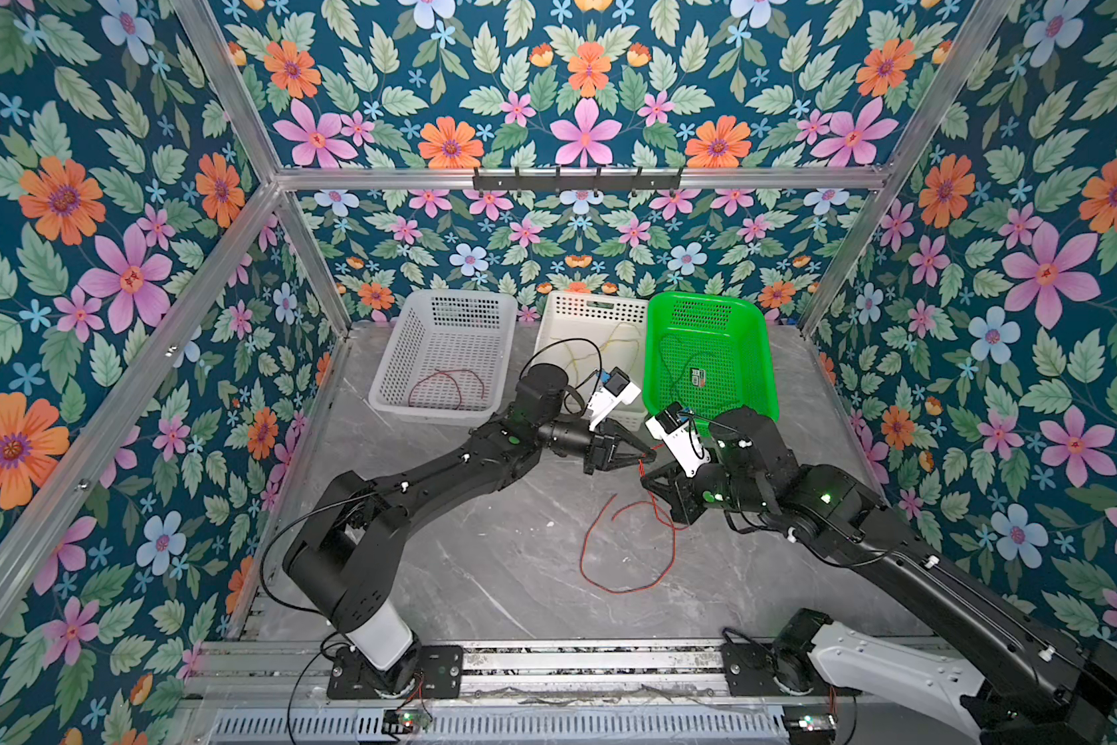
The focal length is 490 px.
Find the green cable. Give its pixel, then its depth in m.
(673, 379), 1.105 m
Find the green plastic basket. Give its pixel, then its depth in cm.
(711, 354), 115.8 cm
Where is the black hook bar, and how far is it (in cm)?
(517, 183), 93.4 cm
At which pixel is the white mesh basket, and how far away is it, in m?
(449, 353), 1.156 m
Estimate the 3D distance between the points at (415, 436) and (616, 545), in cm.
46.2
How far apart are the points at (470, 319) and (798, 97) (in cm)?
79.2
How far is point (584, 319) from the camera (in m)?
1.207
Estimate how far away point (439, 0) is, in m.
0.732
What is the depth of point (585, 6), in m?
0.734
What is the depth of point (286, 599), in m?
0.830
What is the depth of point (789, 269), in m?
1.137
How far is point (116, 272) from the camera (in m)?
0.635
